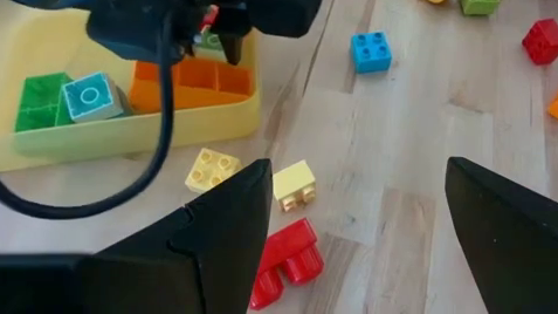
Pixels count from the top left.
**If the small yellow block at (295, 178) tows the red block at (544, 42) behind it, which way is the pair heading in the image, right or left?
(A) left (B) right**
A

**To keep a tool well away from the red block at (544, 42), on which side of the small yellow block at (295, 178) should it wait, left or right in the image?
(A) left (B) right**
A

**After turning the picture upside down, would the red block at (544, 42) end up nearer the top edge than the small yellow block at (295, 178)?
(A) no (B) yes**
A

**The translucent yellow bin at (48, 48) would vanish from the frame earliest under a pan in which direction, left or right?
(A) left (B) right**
B

